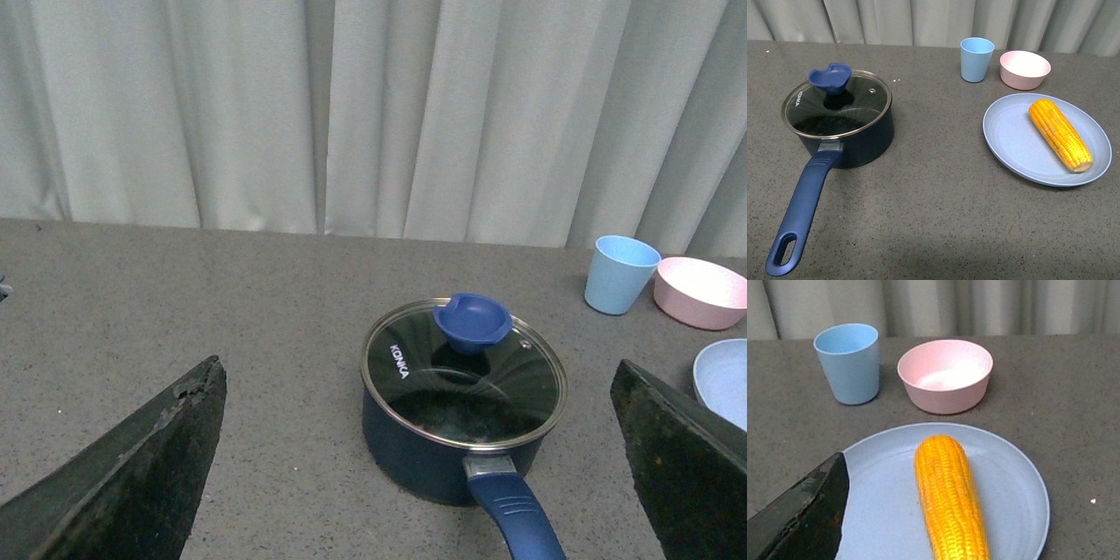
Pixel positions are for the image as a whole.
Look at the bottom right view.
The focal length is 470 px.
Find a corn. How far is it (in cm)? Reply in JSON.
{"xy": [952, 512], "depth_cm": 37.8}
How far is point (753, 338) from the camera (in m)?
0.748
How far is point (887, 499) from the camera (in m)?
0.443
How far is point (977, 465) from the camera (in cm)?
47.6
